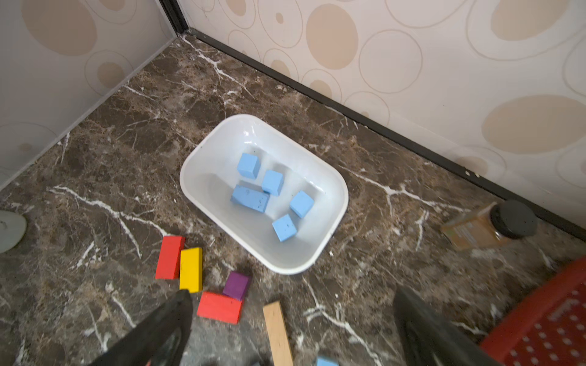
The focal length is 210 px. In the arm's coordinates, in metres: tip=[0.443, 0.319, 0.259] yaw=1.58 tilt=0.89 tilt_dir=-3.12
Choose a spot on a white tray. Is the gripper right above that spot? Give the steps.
White tray: at (210, 177)
Going straight down, the gripper lands at: (295, 287)
Gap right in the picture ≈ -0.156 m
Gap up in the picture ≈ 0.170 m
Picture right, in the arm's axes = (cos(yaw), sin(yaw)) = (cos(1.58), sin(1.58)) = (-0.009, 1.000)
Picture up, in the arm's axes = (-sin(yaw), cos(yaw)) = (-1.000, -0.009)
Move = gap right × picture right + gap up × picture up = -0.156 × (-0.009, 1.000) + 0.170 × (-1.000, -0.009) = (-0.169, -0.158) m
Target = tip + move = (0.443, 0.319) + (-0.169, -0.158) = (0.274, 0.161) m
Distance to move = √((-0.169)² + (-0.158)²) = 0.231 m
Lined up (within 0.02 m)? 0.231 ≥ 0.02, so no
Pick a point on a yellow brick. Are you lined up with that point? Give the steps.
Yellow brick: at (192, 260)
Going straight down, the gripper lands at: (295, 287)
Gap right in the picture ≈ -0.161 m
Gap up in the picture ≈ 0.034 m
Picture right, in the arm's axes = (cos(yaw), sin(yaw)) = (cos(1.58), sin(1.58)) = (-0.009, 1.000)
Picture up, in the arm's axes = (-sin(yaw), cos(yaw)) = (-1.000, -0.009)
Move = gap right × picture right + gap up × picture up = -0.161 × (-0.009, 1.000) + 0.034 × (-1.000, -0.009) = (-0.033, -0.161) m
Target = tip + move = (0.443, 0.319) + (-0.033, -0.161) = (0.410, 0.158) m
Distance to move = √((-0.033)² + (-0.161)²) = 0.164 m
Lined up (within 0.02 m)? 0.164 ≥ 0.02, so no
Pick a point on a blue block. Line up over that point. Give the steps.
Blue block: at (253, 199)
Going straight down, the gripper lands at: (295, 287)
Gap right in the picture ≈ -0.072 m
Gap up in the picture ≈ 0.127 m
Picture right, in the arm's axes = (cos(yaw), sin(yaw)) = (cos(1.58), sin(1.58)) = (-0.009, 1.000)
Picture up, in the arm's axes = (-sin(yaw), cos(yaw)) = (-1.000, -0.009)
Move = gap right × picture right + gap up × picture up = -0.072 × (-0.009, 1.000) + 0.127 × (-1.000, -0.009) = (-0.126, -0.073) m
Target = tip + move = (0.443, 0.319) + (-0.126, -0.073) = (0.317, 0.246) m
Distance to move = √((-0.126)² + (-0.073)²) = 0.146 m
Lined up before the move (within 0.02 m)? 0.146 ≥ 0.02, so no
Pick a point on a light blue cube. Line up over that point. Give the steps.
Light blue cube: at (249, 164)
Going straight down, the gripper lands at: (295, 287)
Gap right in the picture ≈ -0.080 m
Gap up in the picture ≈ 0.181 m
Picture right, in the arm's axes = (cos(yaw), sin(yaw)) = (cos(1.58), sin(1.58)) = (-0.009, 1.000)
Picture up, in the arm's axes = (-sin(yaw), cos(yaw)) = (-1.000, -0.009)
Move = gap right × picture right + gap up × picture up = -0.080 × (-0.009, 1.000) + 0.181 × (-1.000, -0.009) = (-0.180, -0.082) m
Target = tip + move = (0.443, 0.319) + (-0.180, -0.082) = (0.263, 0.237) m
Distance to move = √((-0.180)² + (-0.082)²) = 0.198 m
Lined up before the move (within 0.02 m)? 0.198 ≥ 0.02, so no
